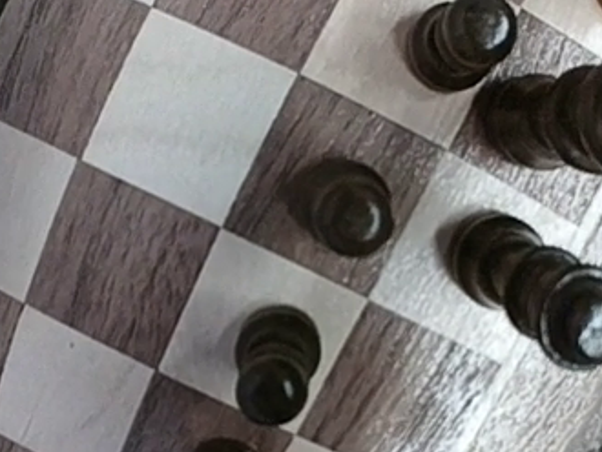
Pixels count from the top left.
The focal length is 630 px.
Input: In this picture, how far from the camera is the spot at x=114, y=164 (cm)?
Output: 11.1 cm
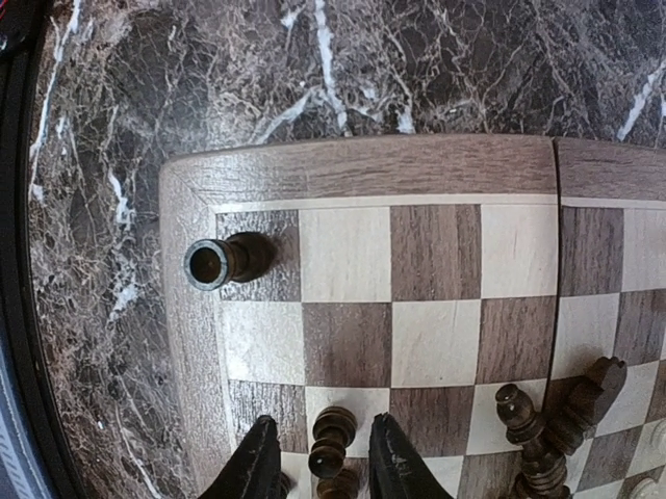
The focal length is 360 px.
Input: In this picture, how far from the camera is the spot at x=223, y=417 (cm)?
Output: 12.6 cm
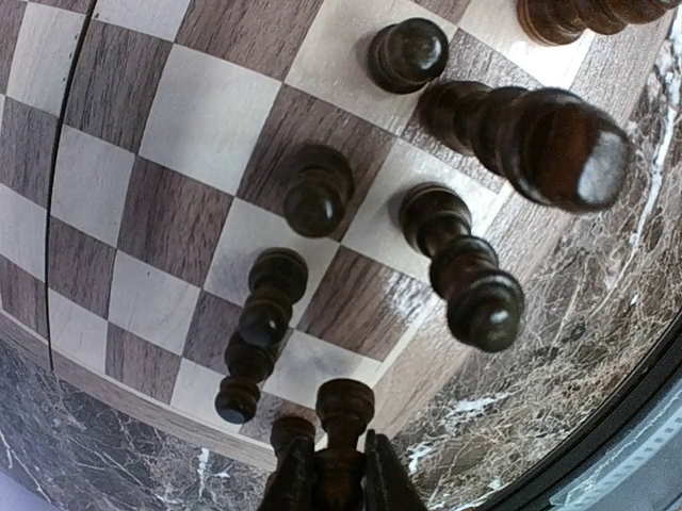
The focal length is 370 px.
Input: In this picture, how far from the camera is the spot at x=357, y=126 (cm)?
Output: 8.1 cm
